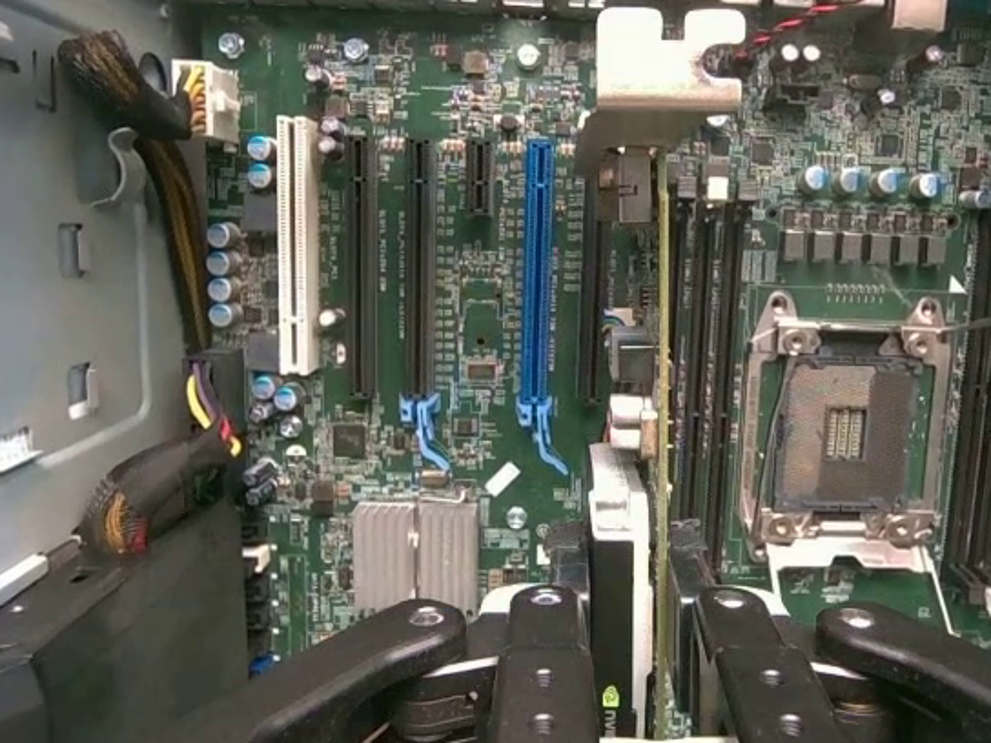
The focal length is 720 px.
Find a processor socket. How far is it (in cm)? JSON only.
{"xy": [851, 416], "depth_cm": 26.5}
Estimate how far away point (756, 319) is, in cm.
26.0
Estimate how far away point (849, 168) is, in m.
0.25
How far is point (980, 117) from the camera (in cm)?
25.5
